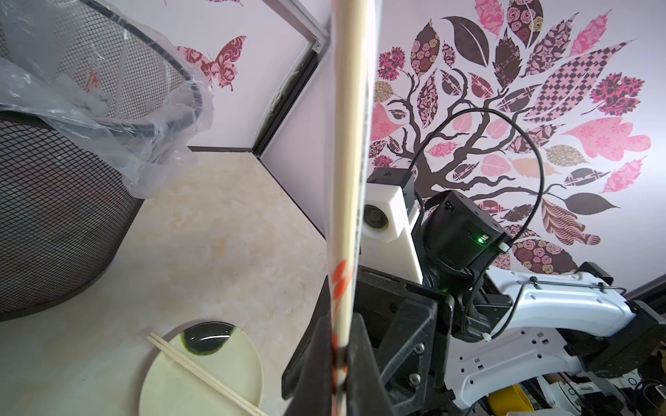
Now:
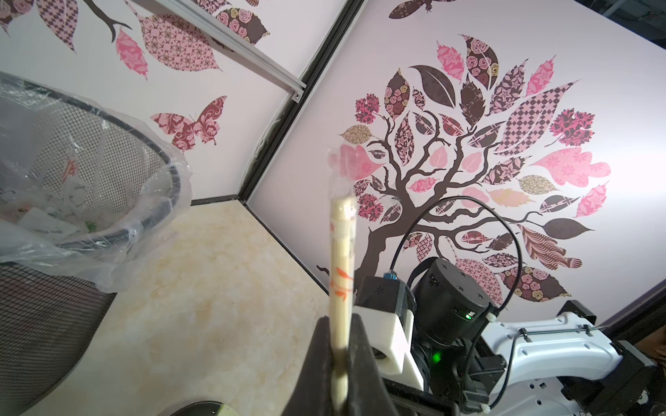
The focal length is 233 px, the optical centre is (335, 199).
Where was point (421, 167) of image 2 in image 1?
[443, 131]
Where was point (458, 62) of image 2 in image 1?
[497, 14]
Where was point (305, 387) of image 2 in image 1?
on the gripper
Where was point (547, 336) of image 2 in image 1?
[558, 287]
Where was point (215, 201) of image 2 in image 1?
[230, 150]
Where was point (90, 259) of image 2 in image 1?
[118, 144]
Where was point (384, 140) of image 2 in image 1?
[406, 100]
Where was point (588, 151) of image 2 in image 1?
[629, 122]
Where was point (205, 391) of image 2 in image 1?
[219, 315]
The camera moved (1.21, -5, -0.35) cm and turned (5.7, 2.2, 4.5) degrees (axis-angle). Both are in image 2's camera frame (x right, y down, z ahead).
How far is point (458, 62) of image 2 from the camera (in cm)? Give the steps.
Same point in image 1: (497, 14)
Lens distortion: small, but non-square pixels can throw off triangulation
Estimated depth ≈ 65.6 cm
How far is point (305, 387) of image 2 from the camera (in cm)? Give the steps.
Same point in image 1: it moves with the camera, so can't triangulate
Estimated depth ≈ 6.1 cm
